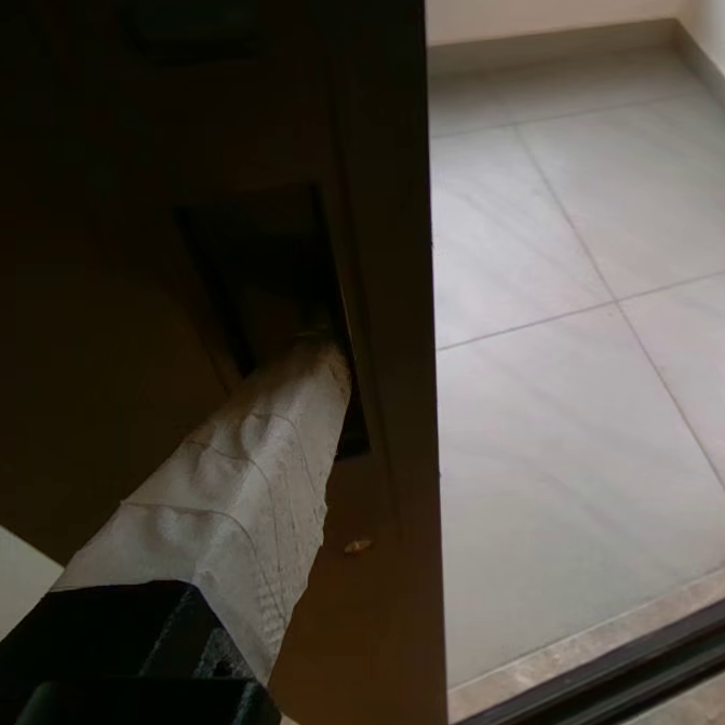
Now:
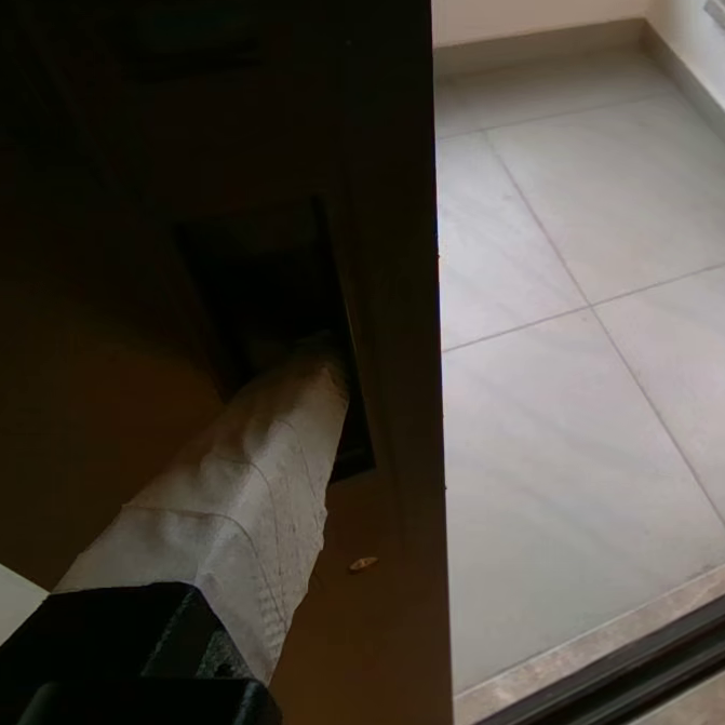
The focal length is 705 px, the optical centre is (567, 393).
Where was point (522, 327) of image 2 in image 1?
[548, 320]
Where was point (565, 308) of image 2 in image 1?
[591, 302]
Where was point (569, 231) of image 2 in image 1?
[597, 227]
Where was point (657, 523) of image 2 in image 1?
[676, 517]
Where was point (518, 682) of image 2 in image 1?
[536, 667]
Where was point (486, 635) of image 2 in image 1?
[506, 620]
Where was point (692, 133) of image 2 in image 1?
[720, 134]
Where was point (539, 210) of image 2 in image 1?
[567, 205]
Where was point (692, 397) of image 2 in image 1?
[713, 394]
